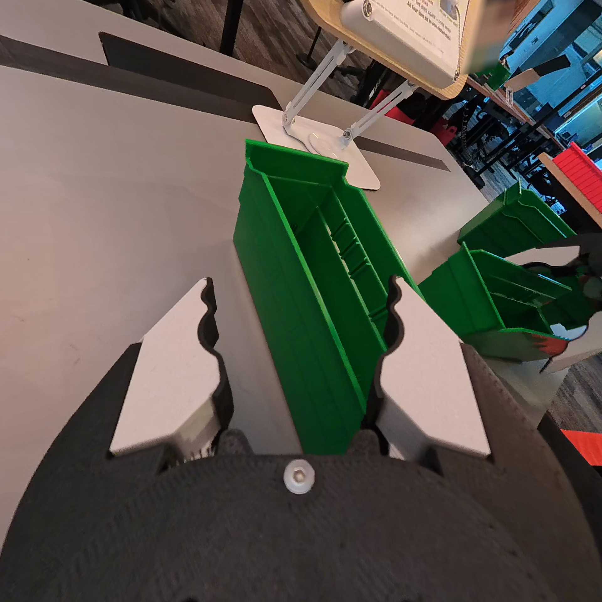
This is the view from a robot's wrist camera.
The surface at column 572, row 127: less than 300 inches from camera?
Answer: Yes.
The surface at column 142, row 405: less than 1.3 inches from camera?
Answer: No.
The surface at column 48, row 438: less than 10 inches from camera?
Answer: Yes.
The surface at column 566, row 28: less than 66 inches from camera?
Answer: No.
